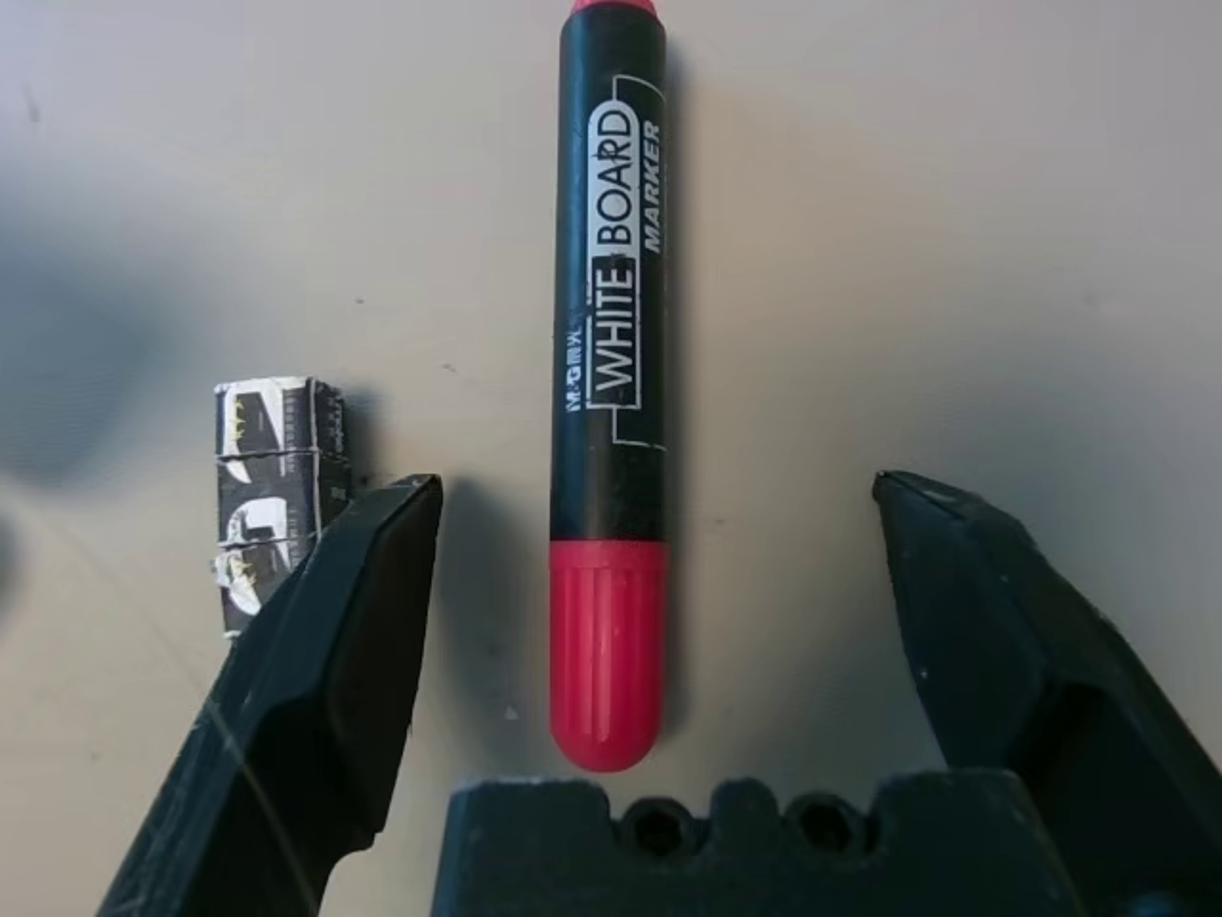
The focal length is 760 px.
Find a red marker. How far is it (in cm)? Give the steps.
Position in the image: (608, 444)
Endpoints: (554, 385), (663, 385)
Size in pixels = 663 - 554 = 109 px
Real size ≈ 1.6 cm
Distance from the camera = focal length × real size / size in pixels = 760 × 1.6 / 109 = 11.2 cm
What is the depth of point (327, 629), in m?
0.081
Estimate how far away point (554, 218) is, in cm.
12.8
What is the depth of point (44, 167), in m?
0.141
